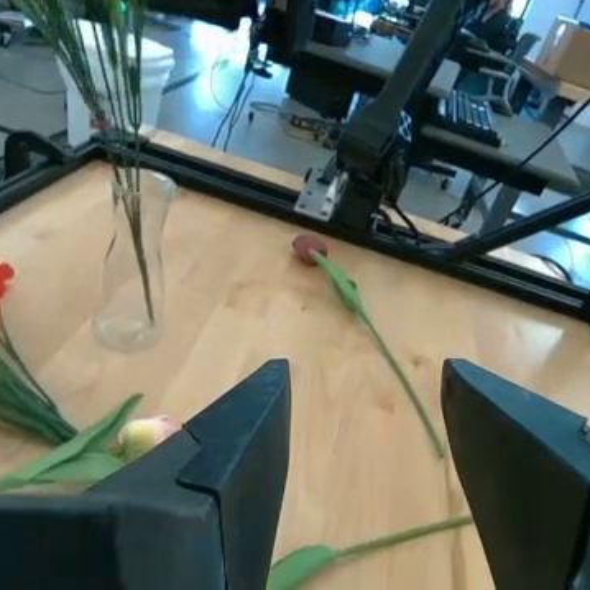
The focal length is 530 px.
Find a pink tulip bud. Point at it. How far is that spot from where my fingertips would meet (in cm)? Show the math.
Where the fingertips would meet: pixel (366, 392), depth ≈ 11.0 cm
Pink tulip bud: pixel (142, 434), depth ≈ 34.8 cm
Ahead = object depth - fingertip depth = 34.8 - 11.0 = 23.8 cm
Right of the fingertips ≈ -12.4 cm
Down from the fingertips ≈ 7.0 cm
Straight-line distance = √(ahead² + right² + down²) = √(23.8² + (-12.4)² + 7.0²) = 27.7 cm
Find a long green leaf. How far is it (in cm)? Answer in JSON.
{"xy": [91, 441], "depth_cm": 33.4}
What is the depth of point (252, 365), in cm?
47.8
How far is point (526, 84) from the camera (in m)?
2.369
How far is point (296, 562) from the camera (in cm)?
32.7
